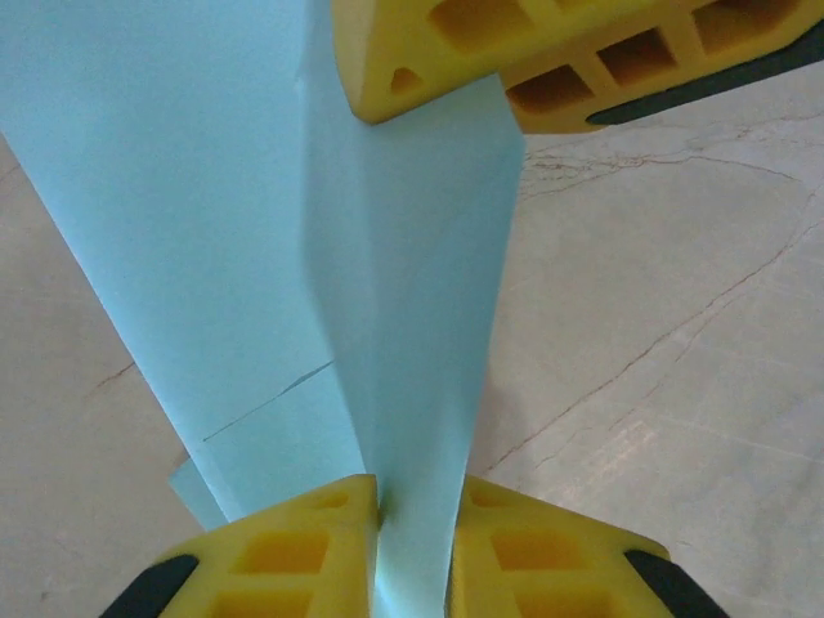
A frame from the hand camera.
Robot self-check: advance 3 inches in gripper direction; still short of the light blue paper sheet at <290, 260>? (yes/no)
no
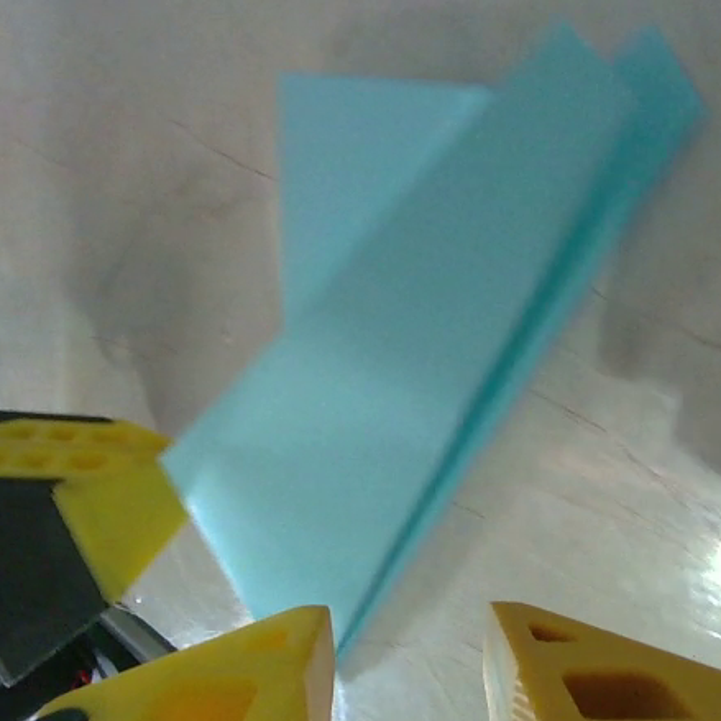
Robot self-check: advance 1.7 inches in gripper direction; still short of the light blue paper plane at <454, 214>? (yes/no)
yes
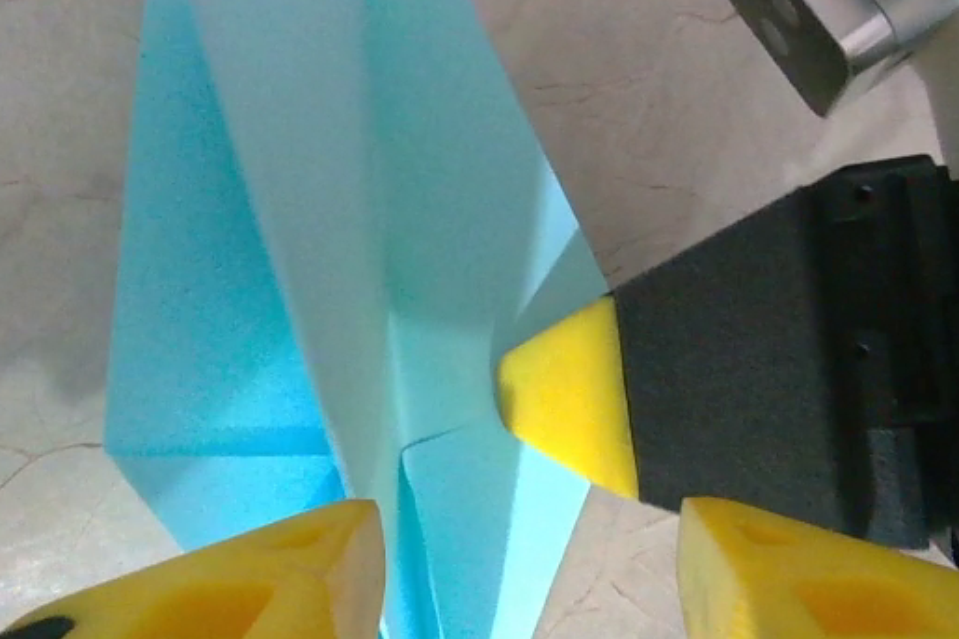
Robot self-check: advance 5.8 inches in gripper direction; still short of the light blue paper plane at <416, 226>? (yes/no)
no
